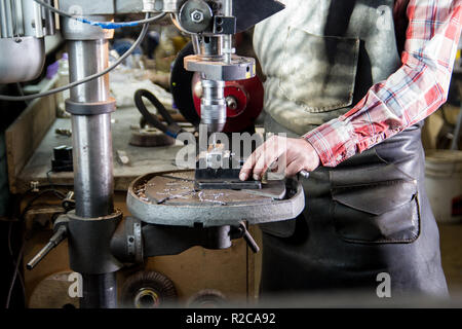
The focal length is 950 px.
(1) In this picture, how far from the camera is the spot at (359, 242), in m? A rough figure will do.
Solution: The depth is 2.13 m.
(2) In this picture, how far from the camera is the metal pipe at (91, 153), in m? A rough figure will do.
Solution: The depth is 1.89 m.
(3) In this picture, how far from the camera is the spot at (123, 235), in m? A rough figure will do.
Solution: The depth is 1.88 m.
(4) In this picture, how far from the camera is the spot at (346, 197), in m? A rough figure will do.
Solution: The depth is 2.13 m.
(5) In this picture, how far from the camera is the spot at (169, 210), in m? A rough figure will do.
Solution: The depth is 1.74 m.
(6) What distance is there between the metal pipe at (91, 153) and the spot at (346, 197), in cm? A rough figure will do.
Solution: Around 59 cm, point to point.
